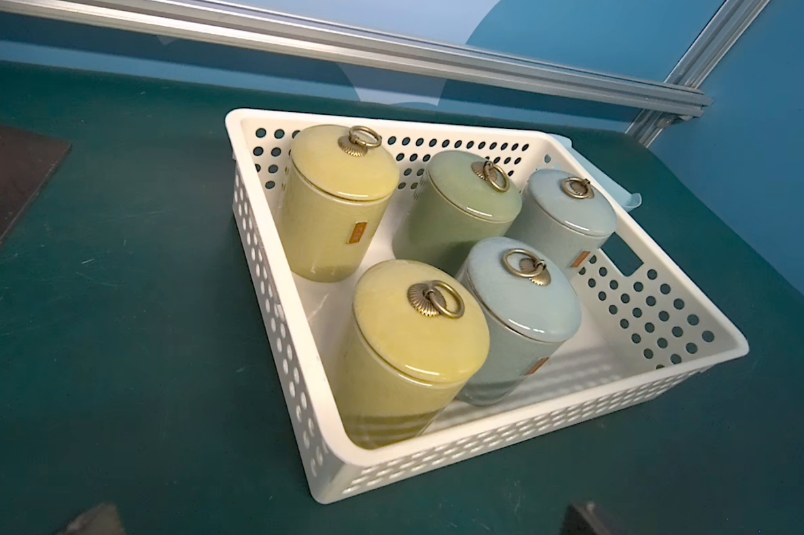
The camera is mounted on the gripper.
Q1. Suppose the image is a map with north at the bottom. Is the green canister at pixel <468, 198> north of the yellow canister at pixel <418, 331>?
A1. No

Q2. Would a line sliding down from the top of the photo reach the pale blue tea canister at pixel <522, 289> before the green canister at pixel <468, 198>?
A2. No

